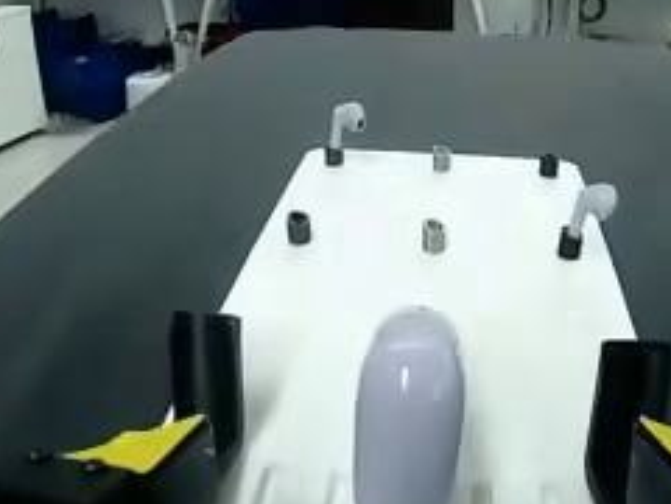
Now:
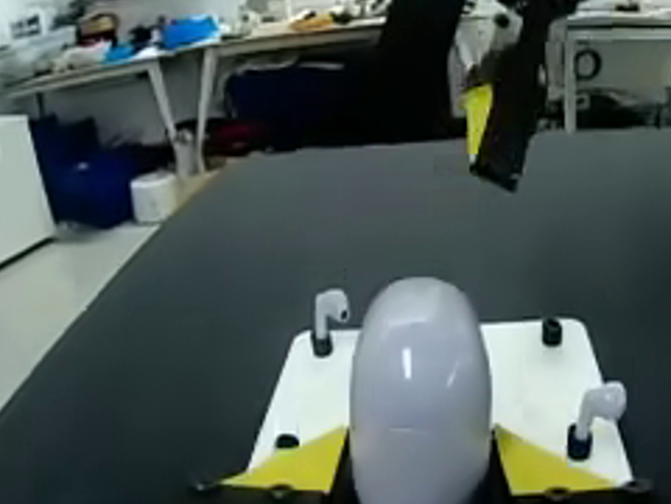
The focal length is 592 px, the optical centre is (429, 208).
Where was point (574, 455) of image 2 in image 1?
[565, 253]
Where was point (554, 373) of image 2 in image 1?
[549, 199]
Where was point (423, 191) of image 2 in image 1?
[432, 64]
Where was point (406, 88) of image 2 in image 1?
[411, 6]
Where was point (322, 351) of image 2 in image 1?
[334, 162]
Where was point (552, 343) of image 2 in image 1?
[548, 175]
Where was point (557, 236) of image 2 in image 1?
[555, 108]
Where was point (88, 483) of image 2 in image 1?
[93, 264]
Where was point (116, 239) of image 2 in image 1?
[107, 134]
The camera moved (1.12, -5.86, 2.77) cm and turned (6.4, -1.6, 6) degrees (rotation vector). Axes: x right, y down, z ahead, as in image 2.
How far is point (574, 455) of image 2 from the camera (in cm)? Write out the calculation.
In image 1: (565, 253)
Lens distortion: too large to triangulate
Depth by eye ≈ 22.0 cm
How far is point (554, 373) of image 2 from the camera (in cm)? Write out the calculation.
In image 1: (549, 199)
Lens distortion: too large to triangulate
Depth by eye ≈ 27.3 cm
